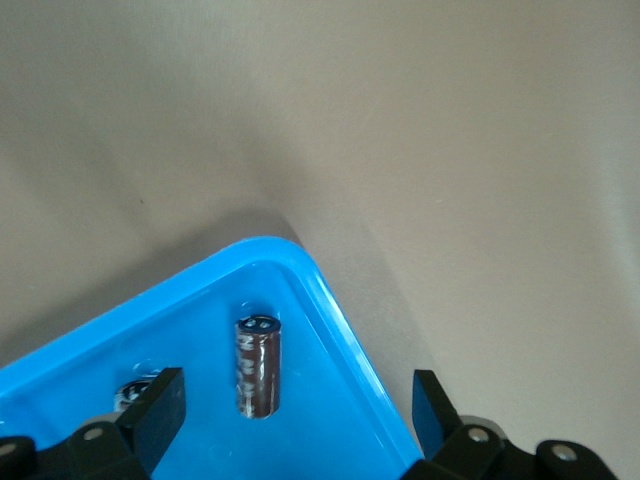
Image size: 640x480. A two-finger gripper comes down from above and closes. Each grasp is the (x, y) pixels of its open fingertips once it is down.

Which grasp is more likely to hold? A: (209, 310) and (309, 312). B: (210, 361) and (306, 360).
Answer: B

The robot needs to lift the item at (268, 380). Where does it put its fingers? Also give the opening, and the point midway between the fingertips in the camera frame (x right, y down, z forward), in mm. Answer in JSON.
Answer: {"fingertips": [[221, 363], [295, 360]], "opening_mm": 50, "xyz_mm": [-44, 80, 265]}

